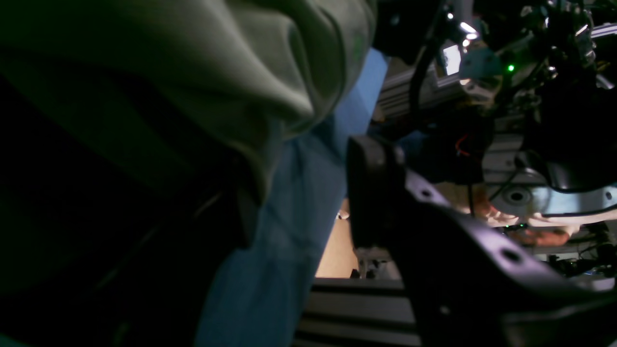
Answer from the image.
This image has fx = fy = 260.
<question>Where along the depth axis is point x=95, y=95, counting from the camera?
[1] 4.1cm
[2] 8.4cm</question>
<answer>[2] 8.4cm</answer>
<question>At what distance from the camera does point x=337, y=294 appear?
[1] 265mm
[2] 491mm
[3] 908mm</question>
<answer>[1] 265mm</answer>
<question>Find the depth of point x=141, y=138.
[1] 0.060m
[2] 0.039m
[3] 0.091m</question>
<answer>[3] 0.091m</answer>
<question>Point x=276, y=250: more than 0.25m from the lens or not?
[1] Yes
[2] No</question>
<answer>[2] No</answer>
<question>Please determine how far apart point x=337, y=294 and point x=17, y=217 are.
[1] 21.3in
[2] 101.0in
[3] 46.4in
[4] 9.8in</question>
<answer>[4] 9.8in</answer>
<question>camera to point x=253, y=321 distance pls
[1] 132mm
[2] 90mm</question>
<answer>[1] 132mm</answer>
